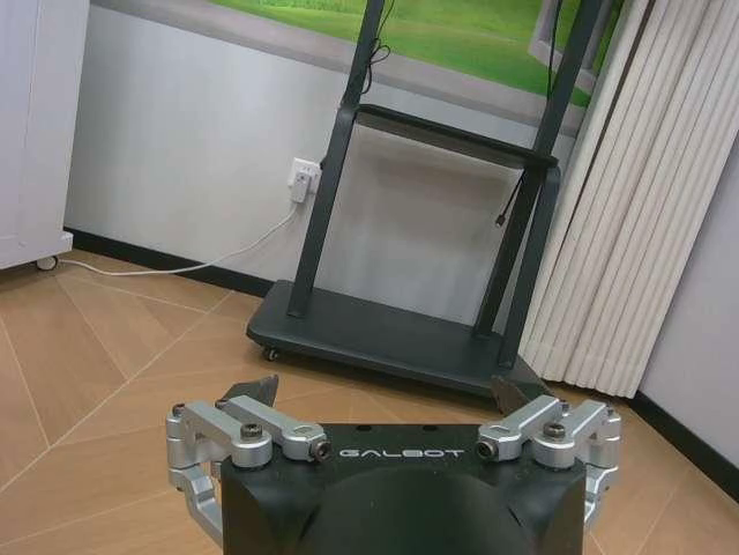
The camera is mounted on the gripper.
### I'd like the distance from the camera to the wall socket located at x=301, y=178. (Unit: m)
1.29 m

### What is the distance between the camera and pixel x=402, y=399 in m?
0.99 m

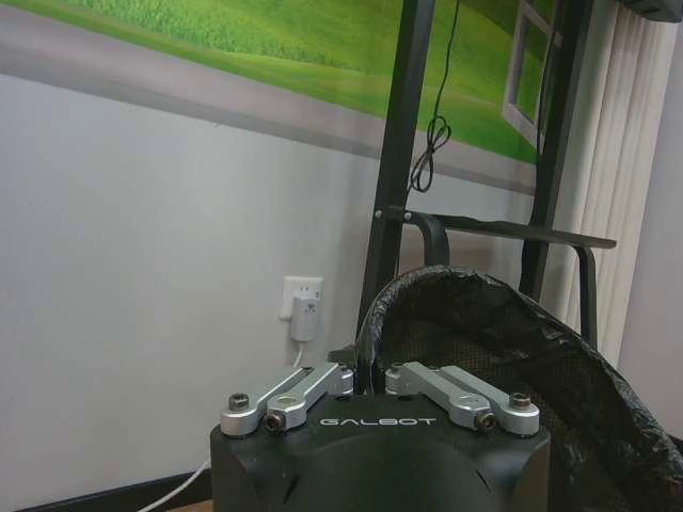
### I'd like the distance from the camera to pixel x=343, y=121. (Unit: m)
0.82 m

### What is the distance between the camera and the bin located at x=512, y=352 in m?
0.31 m

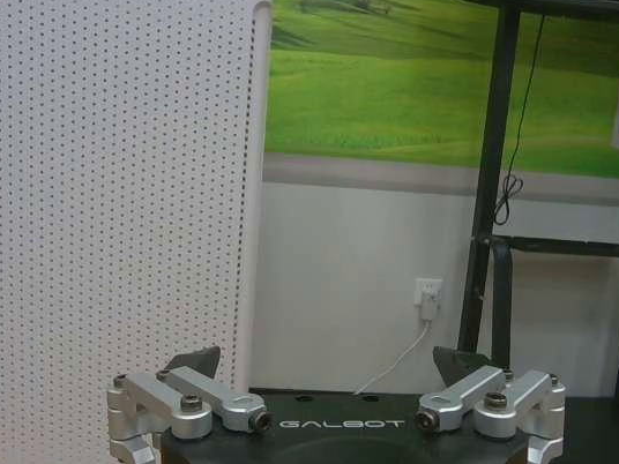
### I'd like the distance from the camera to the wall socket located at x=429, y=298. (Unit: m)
1.36 m

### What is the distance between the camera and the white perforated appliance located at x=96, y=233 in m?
0.79 m

